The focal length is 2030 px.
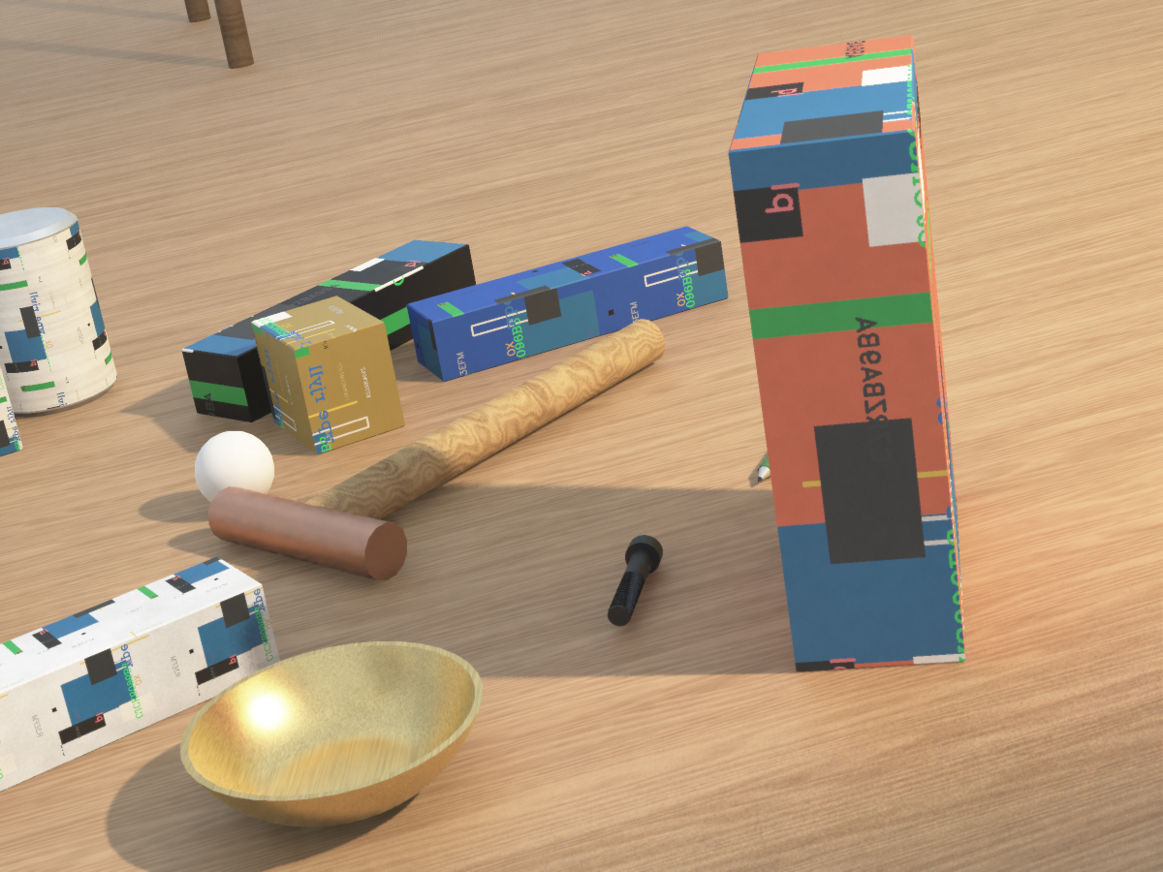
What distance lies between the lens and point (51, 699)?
0.797 metres

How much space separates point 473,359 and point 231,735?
42.5 centimetres

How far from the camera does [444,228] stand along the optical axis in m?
1.459

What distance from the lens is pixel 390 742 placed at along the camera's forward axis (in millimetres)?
774

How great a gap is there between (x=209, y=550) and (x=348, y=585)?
0.319 ft

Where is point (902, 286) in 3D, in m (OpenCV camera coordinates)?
(0.114, -0.053, 0.717)

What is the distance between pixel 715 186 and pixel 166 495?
54.3cm

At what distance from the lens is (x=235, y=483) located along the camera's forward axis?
100.3 cm

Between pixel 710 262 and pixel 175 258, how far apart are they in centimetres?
48.0

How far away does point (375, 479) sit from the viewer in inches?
38.29

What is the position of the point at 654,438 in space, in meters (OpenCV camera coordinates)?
(0.037, 0.001, 1.028)

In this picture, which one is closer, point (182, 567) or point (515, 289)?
point (182, 567)

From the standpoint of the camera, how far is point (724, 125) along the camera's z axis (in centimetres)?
161.3

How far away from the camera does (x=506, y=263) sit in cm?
135.4

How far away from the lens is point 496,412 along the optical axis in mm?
1031

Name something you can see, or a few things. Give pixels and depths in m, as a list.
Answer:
- hammer [423, 466]: 0.990 m
- ball [234, 464]: 1.002 m

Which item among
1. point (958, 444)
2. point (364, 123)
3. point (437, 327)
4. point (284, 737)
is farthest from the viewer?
point (364, 123)

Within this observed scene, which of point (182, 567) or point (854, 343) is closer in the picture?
point (854, 343)
